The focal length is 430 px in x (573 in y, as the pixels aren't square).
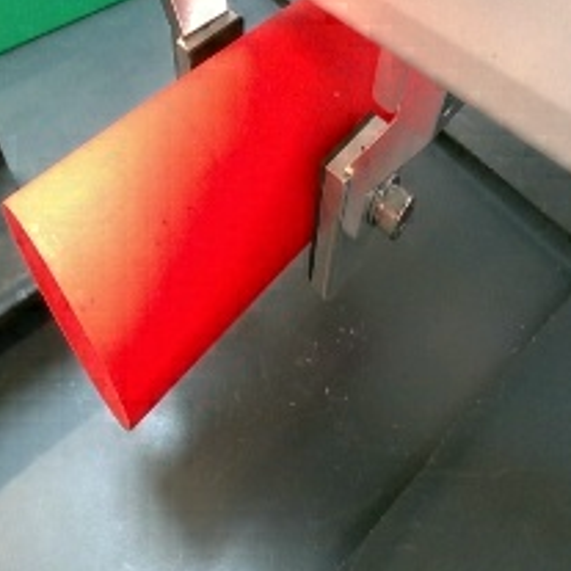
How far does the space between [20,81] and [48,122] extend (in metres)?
0.04

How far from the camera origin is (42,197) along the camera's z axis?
0.10 m

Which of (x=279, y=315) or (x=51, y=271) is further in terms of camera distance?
(x=279, y=315)

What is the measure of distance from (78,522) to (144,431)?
0.03m

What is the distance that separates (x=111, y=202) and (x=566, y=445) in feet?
0.47

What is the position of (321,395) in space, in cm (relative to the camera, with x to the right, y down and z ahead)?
(1.4, 3.4, 17.7)

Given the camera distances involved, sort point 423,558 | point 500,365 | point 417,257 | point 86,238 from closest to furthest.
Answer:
point 86,238
point 423,558
point 500,365
point 417,257

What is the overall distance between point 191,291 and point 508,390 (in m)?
0.12

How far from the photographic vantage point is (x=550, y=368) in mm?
166

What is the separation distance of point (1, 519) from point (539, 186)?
10.19 inches

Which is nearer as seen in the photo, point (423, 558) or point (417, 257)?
point (423, 558)

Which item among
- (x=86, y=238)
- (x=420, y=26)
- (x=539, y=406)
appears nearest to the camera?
(x=420, y=26)

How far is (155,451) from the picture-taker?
0.531ft

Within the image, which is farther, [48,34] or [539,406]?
[48,34]

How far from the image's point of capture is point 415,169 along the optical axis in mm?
244

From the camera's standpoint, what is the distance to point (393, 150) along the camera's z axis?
0.12 metres

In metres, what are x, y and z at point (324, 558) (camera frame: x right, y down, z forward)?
(0.013, 0.071, 0.149)

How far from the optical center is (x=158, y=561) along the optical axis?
144mm

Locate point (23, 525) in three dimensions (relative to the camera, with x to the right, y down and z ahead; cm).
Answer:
(-9.4, 6.5, 14.6)

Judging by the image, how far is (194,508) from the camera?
0.15 metres

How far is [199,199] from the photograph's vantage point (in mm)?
105

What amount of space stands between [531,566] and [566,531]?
0.01 metres

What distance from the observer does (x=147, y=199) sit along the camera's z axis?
10.0 centimetres
